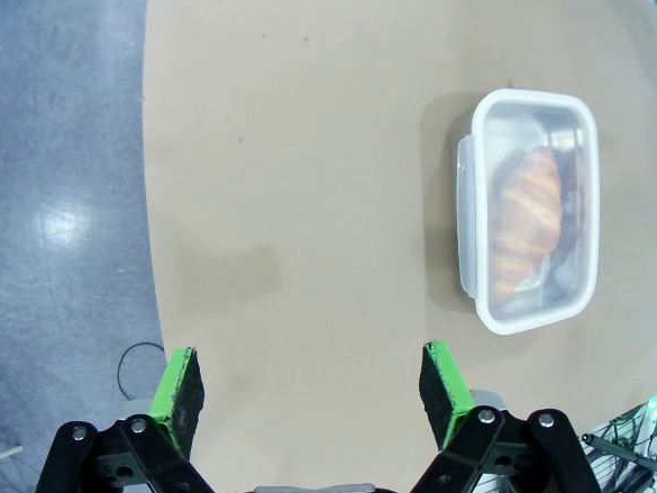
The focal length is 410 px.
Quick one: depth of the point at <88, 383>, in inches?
About 46 in.
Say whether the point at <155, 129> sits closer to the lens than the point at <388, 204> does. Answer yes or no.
Yes.
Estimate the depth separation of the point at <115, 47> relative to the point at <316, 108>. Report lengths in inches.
About 28 in.
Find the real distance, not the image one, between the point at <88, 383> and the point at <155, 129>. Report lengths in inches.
About 49 in.
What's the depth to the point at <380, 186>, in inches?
About 13 in.
